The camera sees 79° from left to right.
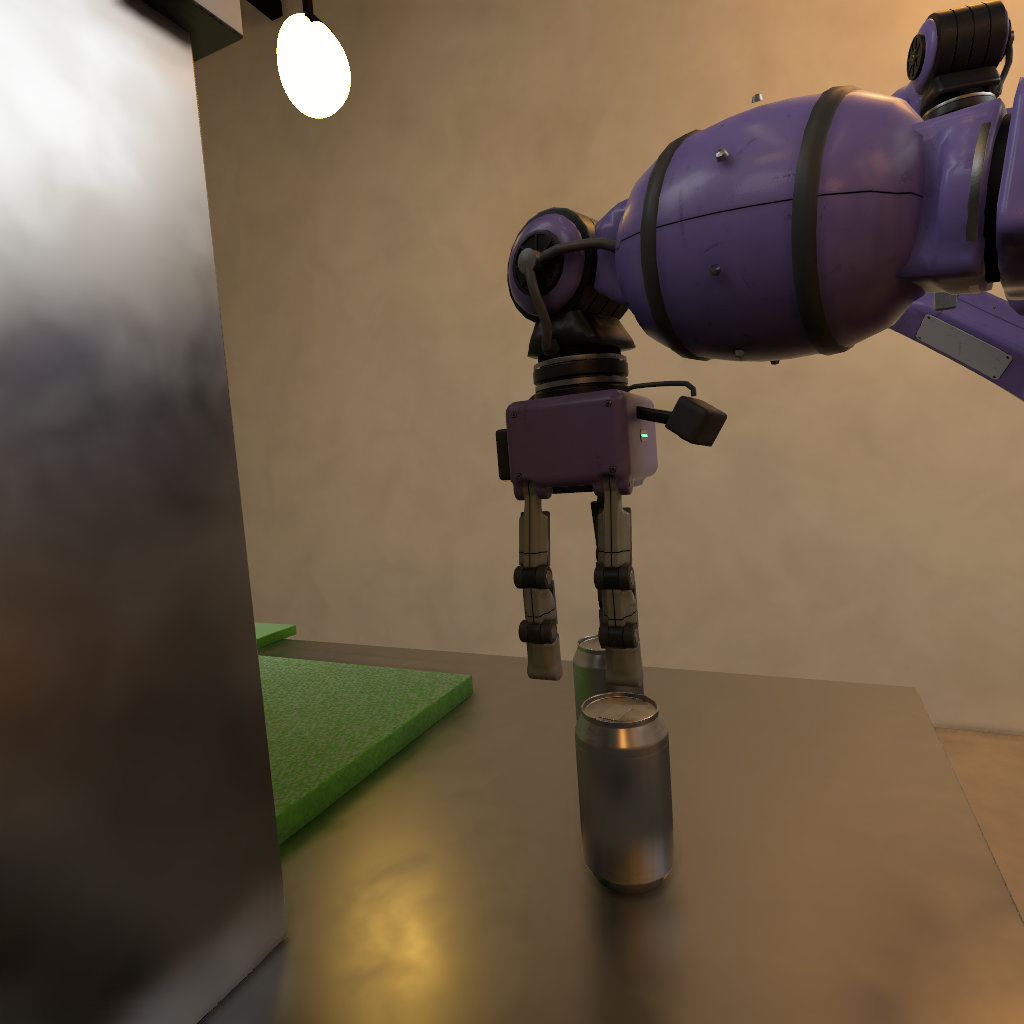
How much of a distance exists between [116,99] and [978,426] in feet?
9.389

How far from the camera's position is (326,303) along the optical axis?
3.592 m

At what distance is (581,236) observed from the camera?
1.233 ft

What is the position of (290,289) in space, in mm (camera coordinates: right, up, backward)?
(-1312, 1318, -3690)

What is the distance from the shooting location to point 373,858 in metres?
0.475

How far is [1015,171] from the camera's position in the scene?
23.3cm

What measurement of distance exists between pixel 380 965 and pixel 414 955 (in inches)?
0.80

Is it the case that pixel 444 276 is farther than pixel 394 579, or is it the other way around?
pixel 394 579

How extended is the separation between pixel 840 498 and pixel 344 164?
3073mm

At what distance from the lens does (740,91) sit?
2.592 m

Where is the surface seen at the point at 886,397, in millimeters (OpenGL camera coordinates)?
(1498, 458, -2492)

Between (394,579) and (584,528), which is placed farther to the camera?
(394,579)

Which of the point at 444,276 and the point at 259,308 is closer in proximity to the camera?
the point at 444,276

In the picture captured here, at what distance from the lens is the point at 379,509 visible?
11.785 ft

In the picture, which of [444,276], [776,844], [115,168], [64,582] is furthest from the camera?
[444,276]

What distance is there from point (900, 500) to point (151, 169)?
9.196 ft

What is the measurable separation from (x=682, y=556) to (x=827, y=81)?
6.590ft

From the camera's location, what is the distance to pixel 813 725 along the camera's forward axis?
2.105 feet

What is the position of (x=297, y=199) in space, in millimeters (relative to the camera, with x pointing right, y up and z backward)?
(-1239, 1805, -3599)

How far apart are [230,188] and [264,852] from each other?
4.345 m

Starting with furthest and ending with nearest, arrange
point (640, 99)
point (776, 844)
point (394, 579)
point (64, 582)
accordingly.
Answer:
point (394, 579) > point (640, 99) > point (776, 844) > point (64, 582)

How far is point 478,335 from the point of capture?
3212 millimetres

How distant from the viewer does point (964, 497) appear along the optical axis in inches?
95.27
